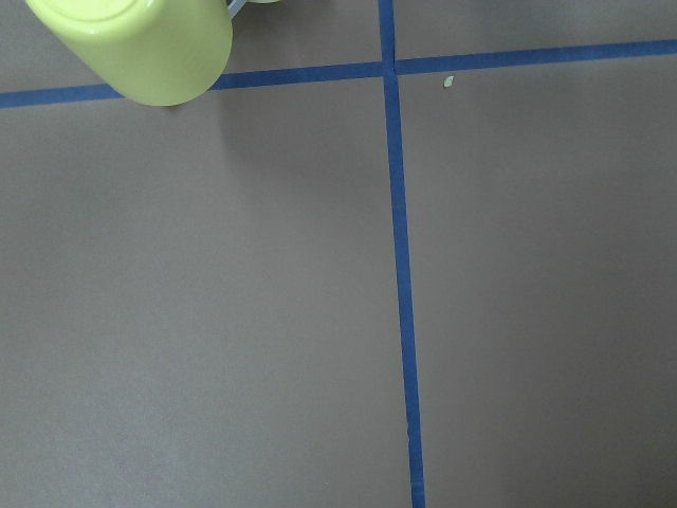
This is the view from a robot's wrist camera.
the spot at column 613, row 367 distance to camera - 36.1 cm.
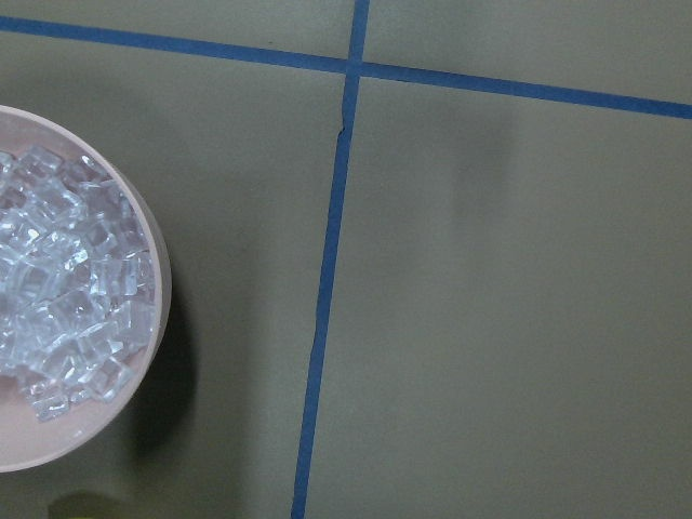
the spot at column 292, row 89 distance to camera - 35.8 cm.
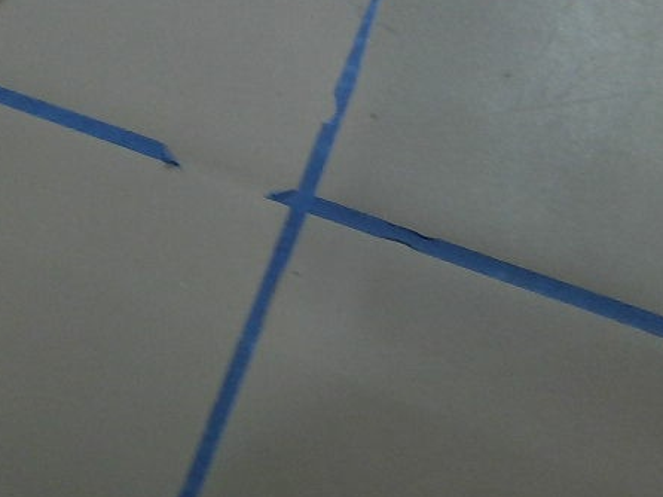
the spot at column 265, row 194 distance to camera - 37.8 cm.
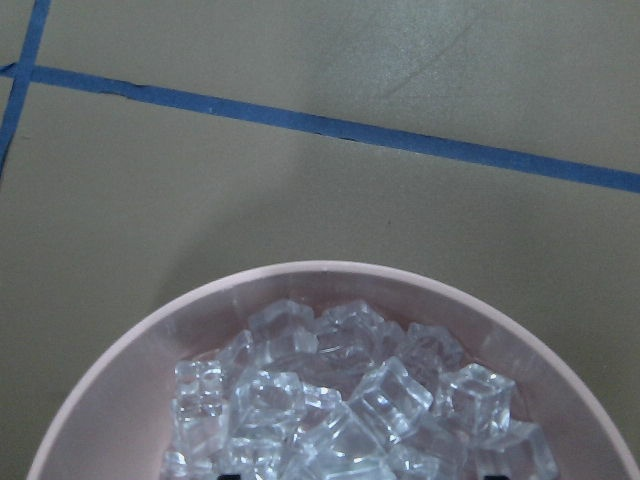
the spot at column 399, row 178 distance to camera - 24.7 cm.
